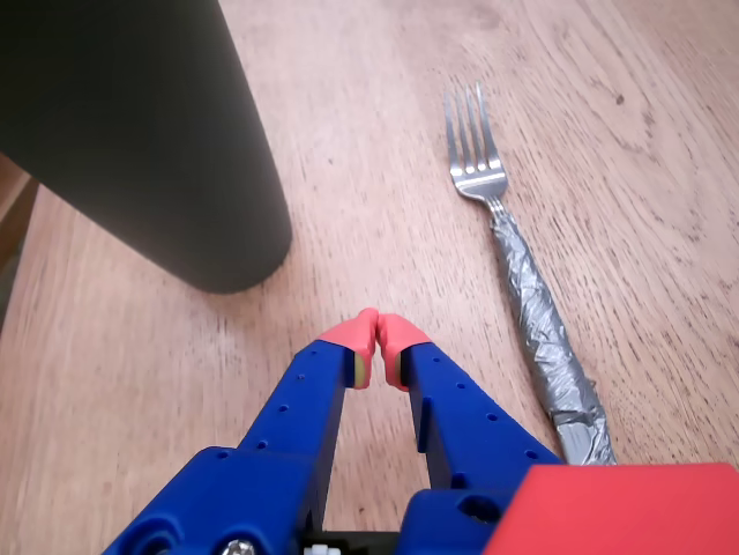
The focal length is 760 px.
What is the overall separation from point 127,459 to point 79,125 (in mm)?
136

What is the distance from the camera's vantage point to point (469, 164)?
324mm

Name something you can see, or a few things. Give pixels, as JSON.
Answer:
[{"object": "fork", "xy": [525, 289]}]

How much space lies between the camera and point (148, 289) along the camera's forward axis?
292 mm

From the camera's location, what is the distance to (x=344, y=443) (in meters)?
0.254

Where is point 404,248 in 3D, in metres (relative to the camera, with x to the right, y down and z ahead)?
(0.004, -0.010, 0.301)

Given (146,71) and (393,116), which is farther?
(393,116)

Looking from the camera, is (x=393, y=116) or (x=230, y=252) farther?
(x=393, y=116)

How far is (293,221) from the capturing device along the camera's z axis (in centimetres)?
31.1

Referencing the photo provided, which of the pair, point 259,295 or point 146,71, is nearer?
point 146,71

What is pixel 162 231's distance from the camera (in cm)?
20.7

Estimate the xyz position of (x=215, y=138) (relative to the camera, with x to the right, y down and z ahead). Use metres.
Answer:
(-0.045, -0.034, 0.189)

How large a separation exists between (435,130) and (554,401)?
0.148 m

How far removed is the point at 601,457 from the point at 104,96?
7.03 inches

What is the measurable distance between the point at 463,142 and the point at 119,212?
0.178 metres

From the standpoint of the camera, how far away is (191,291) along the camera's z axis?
0.290 metres

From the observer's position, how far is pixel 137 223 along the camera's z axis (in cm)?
20.0

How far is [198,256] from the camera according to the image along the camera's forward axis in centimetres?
23.2
